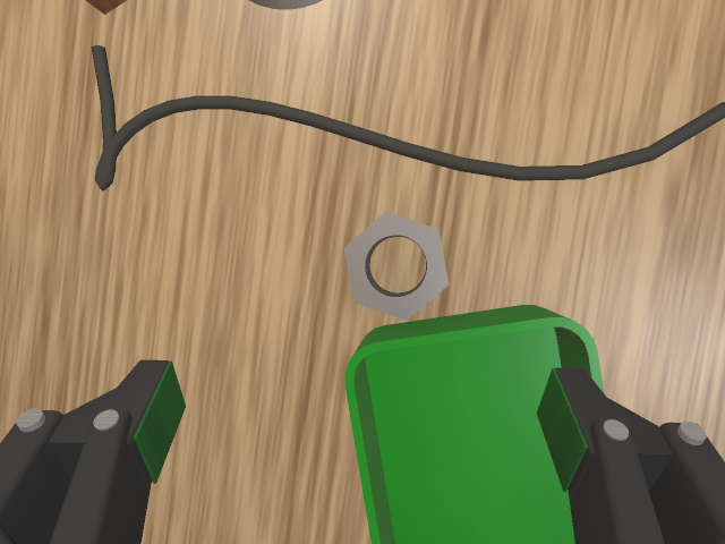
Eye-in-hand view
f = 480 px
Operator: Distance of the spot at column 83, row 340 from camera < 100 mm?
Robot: No.
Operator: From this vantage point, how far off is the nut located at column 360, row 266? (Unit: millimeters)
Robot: ~192 mm.
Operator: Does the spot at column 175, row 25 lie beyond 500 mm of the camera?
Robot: No.
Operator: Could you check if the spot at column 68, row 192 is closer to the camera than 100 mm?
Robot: No.
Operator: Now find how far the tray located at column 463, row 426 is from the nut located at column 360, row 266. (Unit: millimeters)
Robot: ~84 mm.
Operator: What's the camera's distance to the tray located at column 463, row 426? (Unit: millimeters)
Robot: ~207 mm.
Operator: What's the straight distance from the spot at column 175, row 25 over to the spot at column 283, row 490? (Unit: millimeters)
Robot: ~219 mm.
